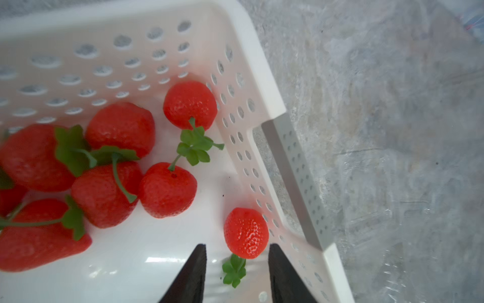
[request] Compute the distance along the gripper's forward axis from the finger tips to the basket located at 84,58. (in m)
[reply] 0.024 metres forward.
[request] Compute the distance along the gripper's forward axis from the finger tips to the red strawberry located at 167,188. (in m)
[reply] 0.029 metres forward.
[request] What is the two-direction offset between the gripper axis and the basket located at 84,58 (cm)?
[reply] The gripper should go 7.0 centimetres left and 9.0 centimetres up.
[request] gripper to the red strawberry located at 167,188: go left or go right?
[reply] For the red strawberry located at 167,188, it's left.
